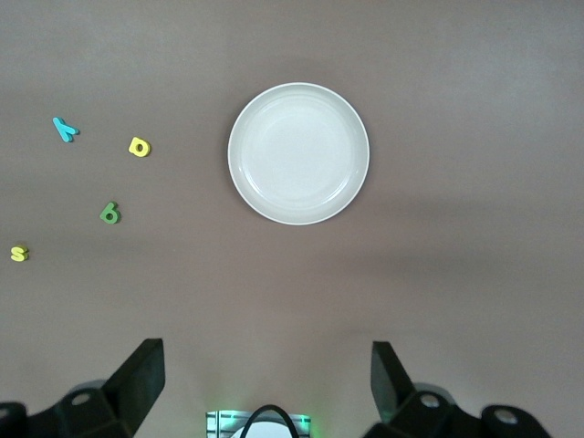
The spot at pixel [402, 319] is how far from the camera? Tell me briefly.
It's 60.3 cm away.
The spot at pixel [548, 57] is how far from the camera? Tell me briefly.
It's 48.3 cm away.
The spot at pixel [75, 25] is how far from the camera? Tell me briefly.
It's 46.4 cm away.
